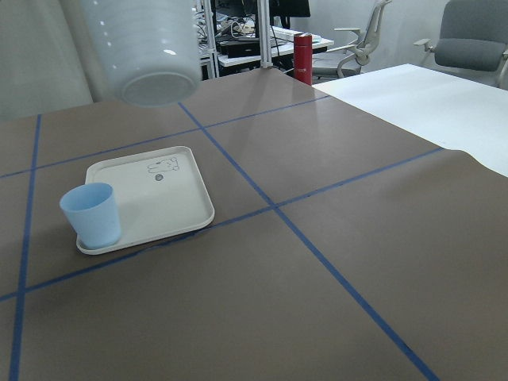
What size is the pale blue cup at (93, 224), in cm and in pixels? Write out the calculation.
Real span ~ 10.1 cm
Opposite edges: (83, 185), (99, 248)
Apparent span = sqrt((99 - 83)**2 + (248 - 185)**2) = 65 px
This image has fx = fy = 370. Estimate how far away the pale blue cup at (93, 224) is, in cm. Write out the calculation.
Distance = focal length * real span / apparent span = 370 * 10.1 / 65 = 57.5 cm
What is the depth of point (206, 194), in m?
0.667
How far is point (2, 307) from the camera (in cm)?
49.1
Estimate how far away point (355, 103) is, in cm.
128.9
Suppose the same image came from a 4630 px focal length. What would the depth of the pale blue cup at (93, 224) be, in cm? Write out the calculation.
Distance = focal length * real span / apparent span = 4630 * 10.1 / 65 = 719.4 cm
